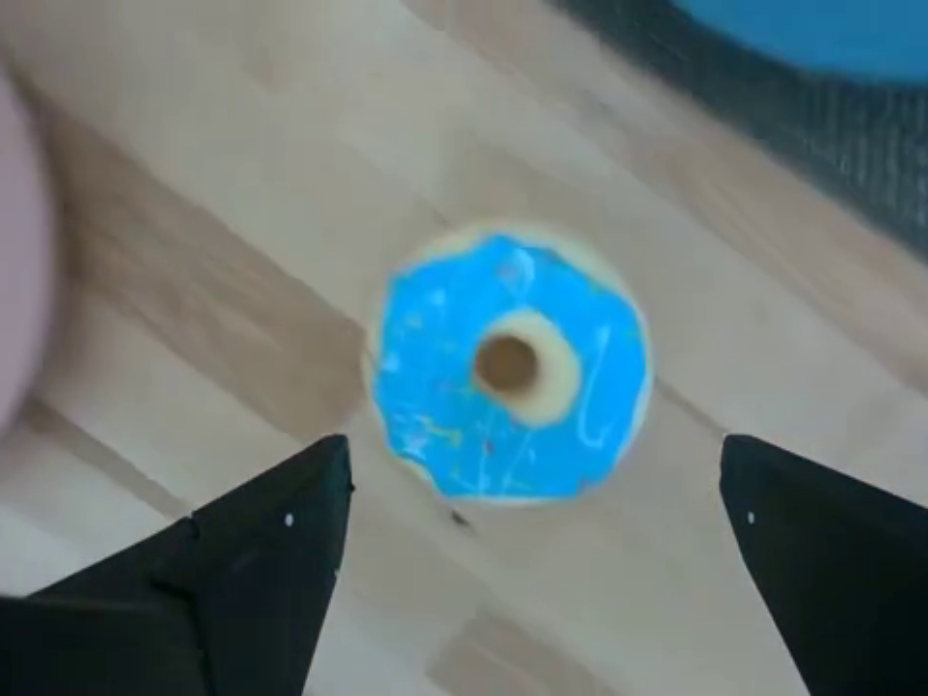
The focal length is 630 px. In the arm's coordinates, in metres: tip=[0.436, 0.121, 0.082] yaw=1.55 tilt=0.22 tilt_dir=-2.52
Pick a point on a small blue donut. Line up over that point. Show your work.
Small blue donut: at (495, 461)
Where the gripper would land: (548, 376)
Gap right in the picture ~ -0.014 m
Gap up in the picture ~ -0.023 m
Picture right, in the arm's axes = (cos(yaw), sin(yaw)) = (cos(1.55), sin(1.55)) = (0.021, 1.000)
Picture up, in the arm's axes = (-sin(yaw), cos(yaw)) = (-1.000, 0.021)
Move = gap right * picture right + gap up * picture up = -0.014 * (0.021, 1.000) + (-0.023) * (-1.000, 0.021) = (0.023, -0.014) m
Target = tip + move = (0.436, 0.121) + (0.023, -0.014) = (0.459, 0.107) m
Distance to move = sqrt(0.023**2 + (-0.014)**2) = 0.027 m
Lined up before moving (within 0.02 m)? 0.027 >= 0.02, so no
